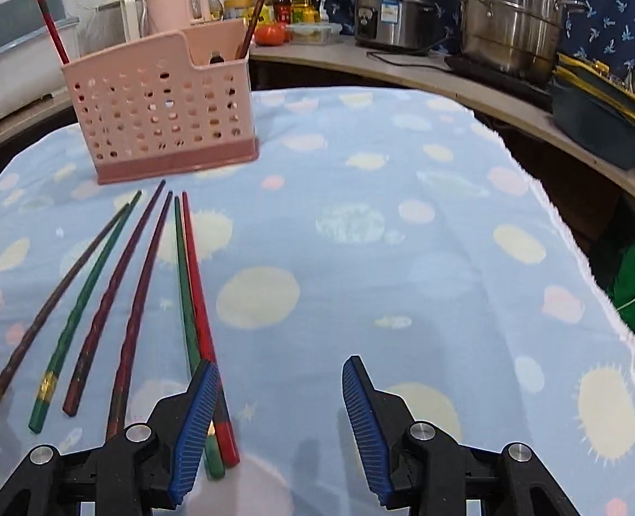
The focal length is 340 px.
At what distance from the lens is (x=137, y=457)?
60mm

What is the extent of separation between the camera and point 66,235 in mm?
255

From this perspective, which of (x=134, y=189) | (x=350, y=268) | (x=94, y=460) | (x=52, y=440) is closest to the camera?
(x=94, y=460)

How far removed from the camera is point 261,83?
3.114 ft

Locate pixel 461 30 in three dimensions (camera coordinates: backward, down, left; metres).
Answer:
(-0.674, -0.585, -0.385)

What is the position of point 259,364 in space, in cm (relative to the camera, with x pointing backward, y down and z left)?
(-17.1, 5.6, 3.0)

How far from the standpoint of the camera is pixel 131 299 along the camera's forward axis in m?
0.203

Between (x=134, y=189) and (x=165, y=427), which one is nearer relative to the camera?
(x=165, y=427)

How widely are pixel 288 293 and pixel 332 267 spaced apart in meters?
0.035

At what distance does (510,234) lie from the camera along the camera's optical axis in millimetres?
250

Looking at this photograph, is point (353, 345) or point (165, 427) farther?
point (353, 345)

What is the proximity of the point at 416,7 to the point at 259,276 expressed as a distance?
0.987m

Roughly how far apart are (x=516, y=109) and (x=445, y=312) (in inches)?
22.88

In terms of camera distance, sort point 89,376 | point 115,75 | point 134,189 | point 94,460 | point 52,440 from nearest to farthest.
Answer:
point 94,460 < point 52,440 < point 89,376 < point 115,75 < point 134,189

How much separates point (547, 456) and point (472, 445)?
0.046 m

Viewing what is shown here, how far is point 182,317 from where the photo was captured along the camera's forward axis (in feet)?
0.634

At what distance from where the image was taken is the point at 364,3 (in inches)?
31.52

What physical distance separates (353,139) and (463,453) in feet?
1.152

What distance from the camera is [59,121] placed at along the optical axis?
0.525 m

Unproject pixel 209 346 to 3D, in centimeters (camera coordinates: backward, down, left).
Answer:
(-17.6, 4.9, 5.9)

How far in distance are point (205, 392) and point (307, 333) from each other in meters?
0.096

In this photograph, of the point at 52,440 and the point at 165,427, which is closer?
the point at 165,427

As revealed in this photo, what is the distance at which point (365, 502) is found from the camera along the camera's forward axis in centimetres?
11.6
